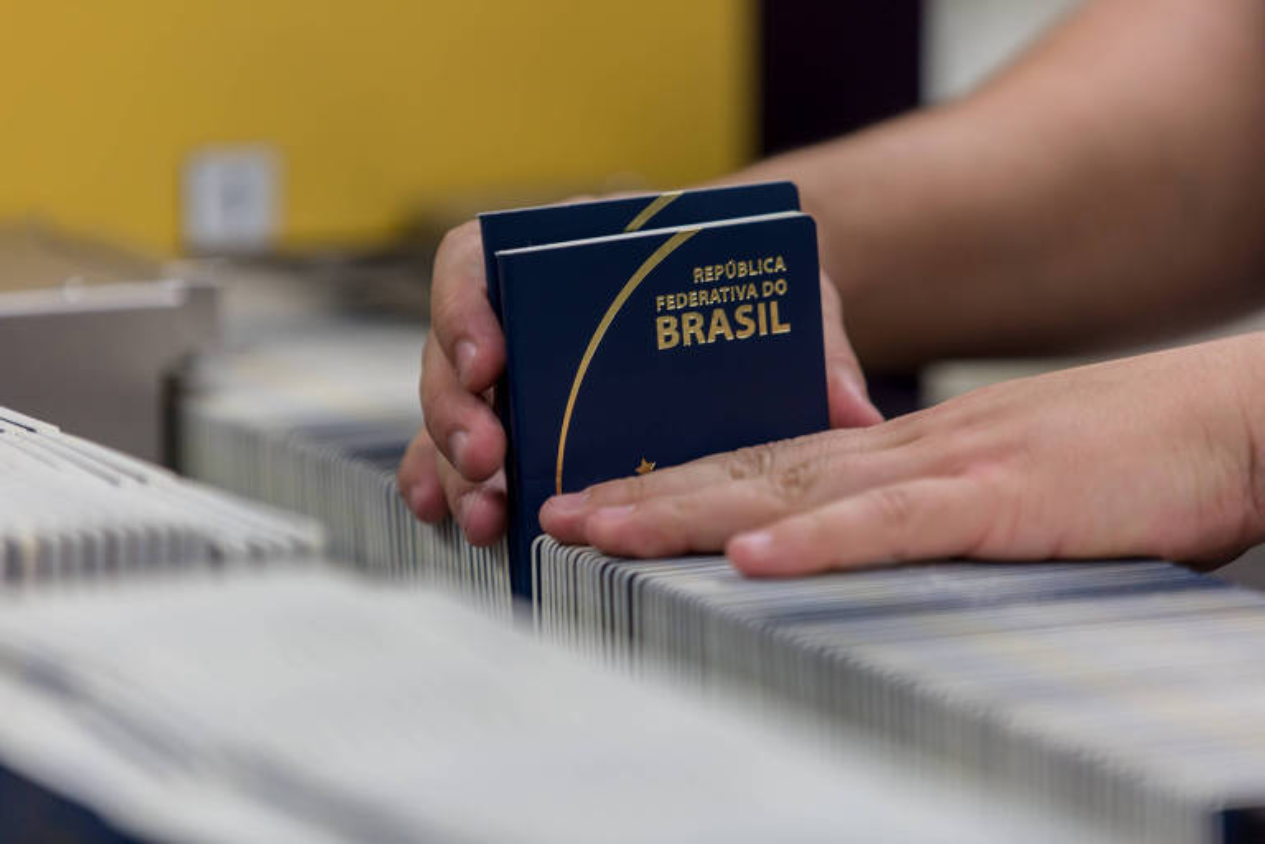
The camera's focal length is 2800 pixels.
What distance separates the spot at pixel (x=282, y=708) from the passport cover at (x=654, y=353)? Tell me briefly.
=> Approximately 240 mm.
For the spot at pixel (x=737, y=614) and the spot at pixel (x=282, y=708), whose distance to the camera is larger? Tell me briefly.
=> The spot at pixel (x=737, y=614) is the farther one.
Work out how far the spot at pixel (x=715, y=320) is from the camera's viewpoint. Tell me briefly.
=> 764 mm.
